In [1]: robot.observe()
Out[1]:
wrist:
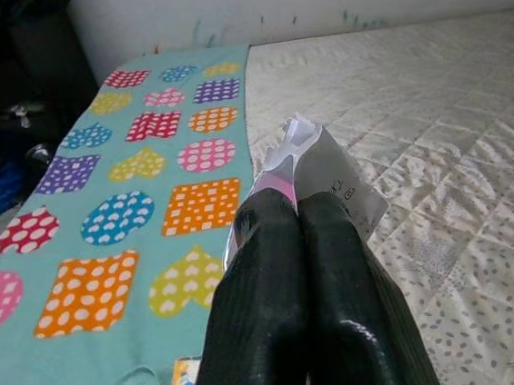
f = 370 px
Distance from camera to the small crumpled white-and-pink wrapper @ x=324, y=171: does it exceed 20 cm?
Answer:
No
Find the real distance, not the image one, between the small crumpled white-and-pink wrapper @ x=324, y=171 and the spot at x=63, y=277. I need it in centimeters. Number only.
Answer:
56.6
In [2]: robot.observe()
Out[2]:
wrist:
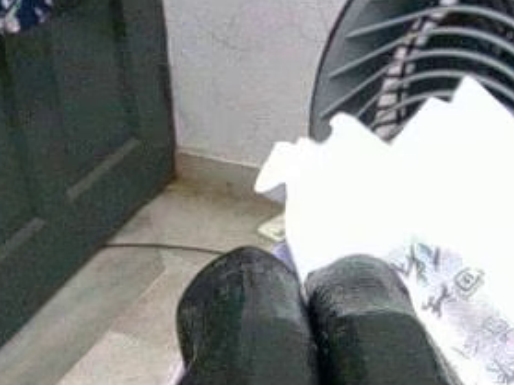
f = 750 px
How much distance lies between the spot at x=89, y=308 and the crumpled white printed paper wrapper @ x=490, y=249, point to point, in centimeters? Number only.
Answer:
119.7
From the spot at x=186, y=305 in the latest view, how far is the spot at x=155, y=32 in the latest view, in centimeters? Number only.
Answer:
138.6
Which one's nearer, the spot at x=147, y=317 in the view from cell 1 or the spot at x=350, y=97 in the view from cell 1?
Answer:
spot at x=147, y=317 in the view from cell 1
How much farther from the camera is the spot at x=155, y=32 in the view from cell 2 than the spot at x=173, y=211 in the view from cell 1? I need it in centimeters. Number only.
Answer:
76.5
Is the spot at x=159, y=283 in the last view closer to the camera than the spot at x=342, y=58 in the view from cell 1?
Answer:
No
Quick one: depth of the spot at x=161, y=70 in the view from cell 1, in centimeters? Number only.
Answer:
119.4
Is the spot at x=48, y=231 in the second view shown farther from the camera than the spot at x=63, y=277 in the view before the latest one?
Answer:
Yes
